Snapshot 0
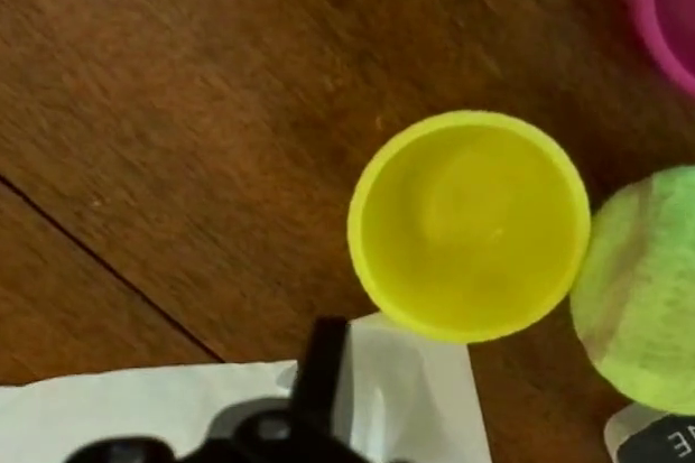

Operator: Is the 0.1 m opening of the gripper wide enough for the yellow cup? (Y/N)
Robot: Y
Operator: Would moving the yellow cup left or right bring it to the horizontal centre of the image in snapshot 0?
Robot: left
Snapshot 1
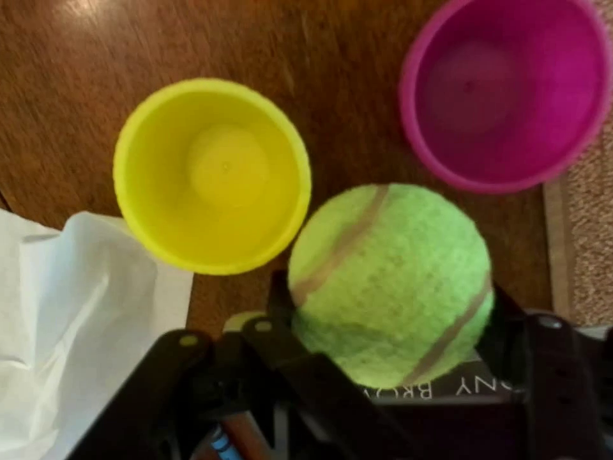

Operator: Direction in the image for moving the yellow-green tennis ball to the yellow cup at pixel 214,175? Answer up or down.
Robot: up
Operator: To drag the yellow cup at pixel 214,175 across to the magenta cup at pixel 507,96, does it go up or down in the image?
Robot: up
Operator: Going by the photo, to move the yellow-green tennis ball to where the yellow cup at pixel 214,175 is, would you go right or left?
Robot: left
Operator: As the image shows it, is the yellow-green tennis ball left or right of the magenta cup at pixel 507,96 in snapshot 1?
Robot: left
